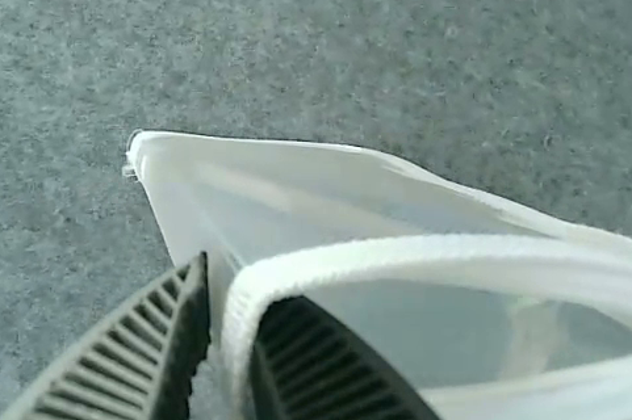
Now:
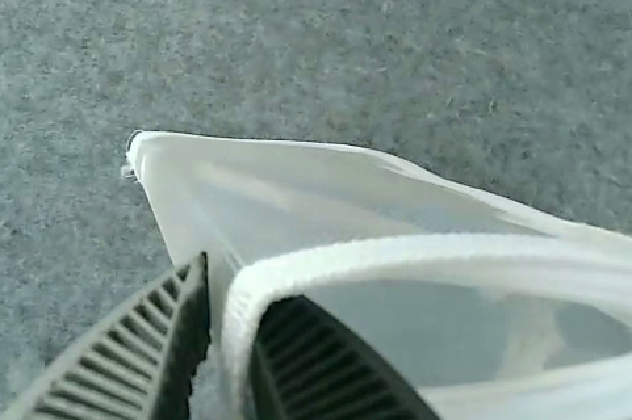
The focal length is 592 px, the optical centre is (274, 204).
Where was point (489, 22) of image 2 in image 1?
[551, 56]
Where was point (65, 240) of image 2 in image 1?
[116, 233]
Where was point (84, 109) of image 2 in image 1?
[146, 106]
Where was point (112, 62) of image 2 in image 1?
[177, 62]
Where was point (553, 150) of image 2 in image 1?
[606, 190]
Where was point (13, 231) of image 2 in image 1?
[67, 219]
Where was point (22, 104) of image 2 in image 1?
[87, 95]
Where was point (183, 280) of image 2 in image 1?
on the gripper
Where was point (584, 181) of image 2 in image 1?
out of view
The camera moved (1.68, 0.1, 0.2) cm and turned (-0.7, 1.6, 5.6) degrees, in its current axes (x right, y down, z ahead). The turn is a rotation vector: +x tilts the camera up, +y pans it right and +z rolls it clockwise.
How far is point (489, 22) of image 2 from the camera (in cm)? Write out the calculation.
Same point in image 1: (551, 56)
Lens distortion: small
Without the rotation = (551, 56) rotated by (0.7, -1.6, -5.6) degrees = (516, 25)
Shift in x = 516 - 489 = 27 px
Pixels from centre = 516 - 274 = 242 px
Depth = (focal length * move right - pixels from centre * move ahead) / shift = (592 * 1.68 - 242 * 0.2) / 27 = (994.56 - 48.4) / 27 = 946.16 / 27 = 35.0 cm
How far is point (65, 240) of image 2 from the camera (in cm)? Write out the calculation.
Same point in image 1: (116, 233)
Lens distortion: small
Without the rotation = (116, 233) rotated by (0.7, -1.6, -5.6) degrees = (102, 242)
Shift in x = 102 - 65 = 37 px
Pixels from centre = 102 - 274 = -172 px
Depth = (focal length * move right - pixels from centre * move ahead) / shift = (592 * 1.68 - (-172) * 0.2) / 37 = (994.56 - (-34.4)) / 37 = 1028.96 / 37 = 27.8 cm
